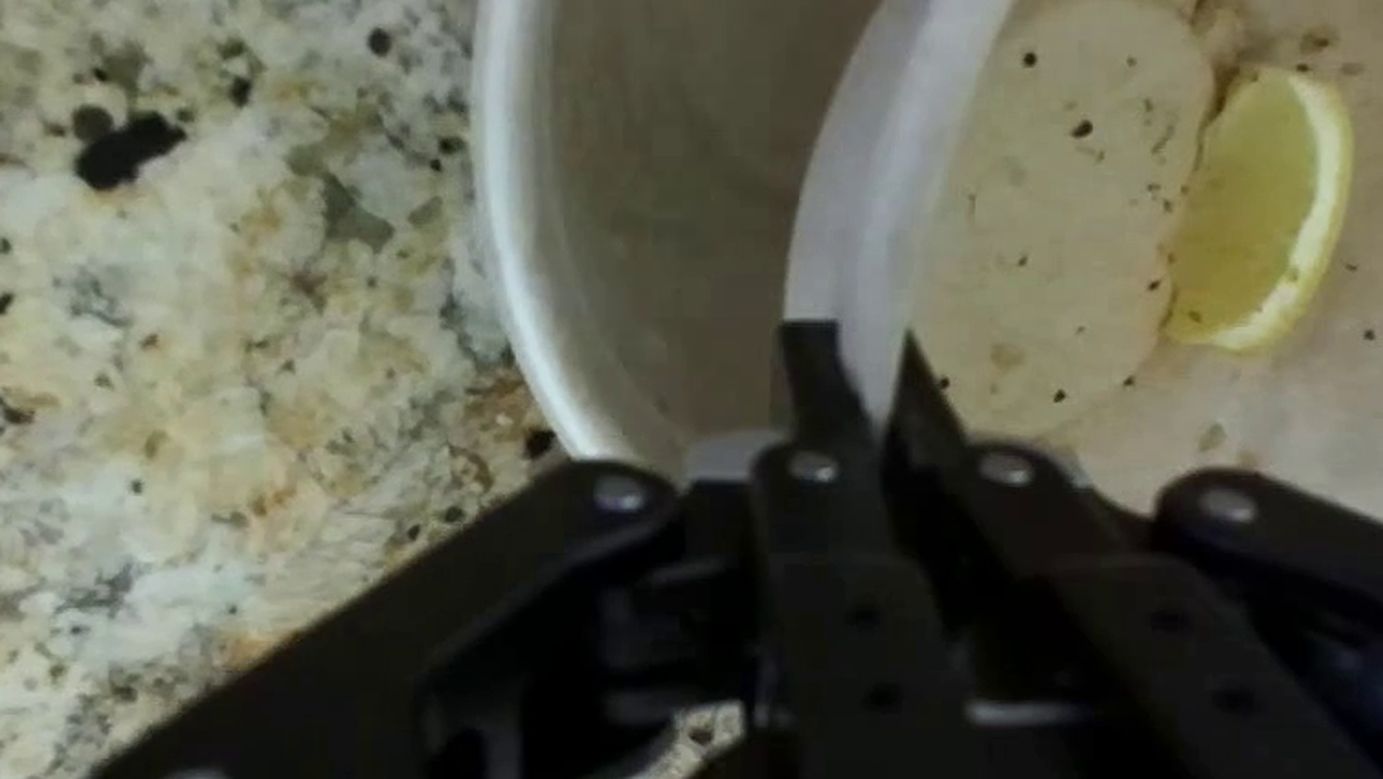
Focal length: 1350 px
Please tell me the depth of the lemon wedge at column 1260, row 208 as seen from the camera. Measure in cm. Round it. 25 centimeters
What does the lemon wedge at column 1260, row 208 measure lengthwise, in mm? 53 millimeters
